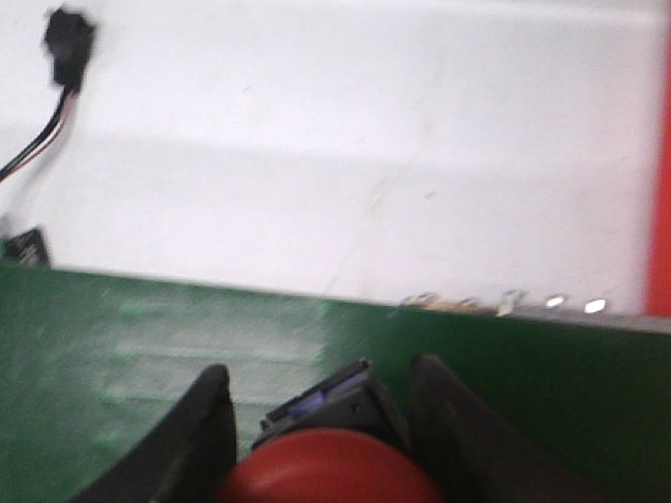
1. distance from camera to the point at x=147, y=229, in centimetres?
About 30 centimetres
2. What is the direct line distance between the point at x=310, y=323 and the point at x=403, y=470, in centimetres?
About 12 centimetres
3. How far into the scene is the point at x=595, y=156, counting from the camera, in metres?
About 0.29 metres
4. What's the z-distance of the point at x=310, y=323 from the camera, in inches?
About 8 inches
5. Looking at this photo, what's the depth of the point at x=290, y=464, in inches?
About 4 inches
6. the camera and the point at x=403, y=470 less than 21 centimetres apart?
Yes
